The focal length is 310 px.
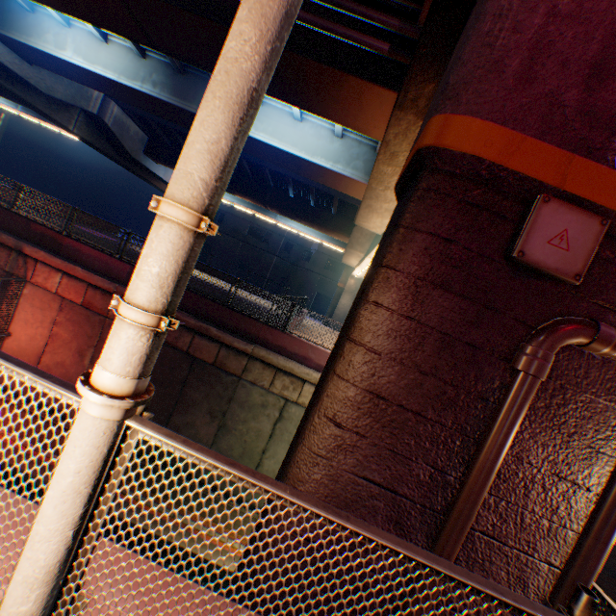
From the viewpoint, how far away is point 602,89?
2678 mm

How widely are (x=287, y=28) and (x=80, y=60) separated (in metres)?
17.6

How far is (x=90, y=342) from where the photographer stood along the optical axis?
41.7 feet

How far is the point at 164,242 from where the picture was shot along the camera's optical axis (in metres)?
1.19

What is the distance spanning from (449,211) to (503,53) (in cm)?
144

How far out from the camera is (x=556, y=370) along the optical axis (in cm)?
283

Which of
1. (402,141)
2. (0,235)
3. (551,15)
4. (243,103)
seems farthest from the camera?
(0,235)

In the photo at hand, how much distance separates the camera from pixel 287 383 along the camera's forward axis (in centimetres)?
1217

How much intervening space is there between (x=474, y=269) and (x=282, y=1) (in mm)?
2483

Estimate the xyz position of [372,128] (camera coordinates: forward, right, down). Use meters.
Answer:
(8.46, 1.76, -4.93)

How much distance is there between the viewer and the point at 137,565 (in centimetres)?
199

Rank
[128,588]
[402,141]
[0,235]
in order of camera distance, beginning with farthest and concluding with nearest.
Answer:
[0,235], [402,141], [128,588]

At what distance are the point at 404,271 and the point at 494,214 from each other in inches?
37.4

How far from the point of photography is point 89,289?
12617 millimetres

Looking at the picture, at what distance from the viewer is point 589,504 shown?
2.85 metres

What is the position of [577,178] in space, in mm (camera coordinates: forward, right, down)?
(2715, 2380, -1141)

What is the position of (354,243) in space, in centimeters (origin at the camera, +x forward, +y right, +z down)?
(2125, 322, -448)

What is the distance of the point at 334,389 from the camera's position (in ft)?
10.1

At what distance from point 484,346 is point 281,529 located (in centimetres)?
269

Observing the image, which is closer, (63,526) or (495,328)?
(63,526)

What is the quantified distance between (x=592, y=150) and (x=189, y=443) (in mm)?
3843

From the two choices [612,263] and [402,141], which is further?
[402,141]

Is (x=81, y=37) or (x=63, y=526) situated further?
(x=81, y=37)
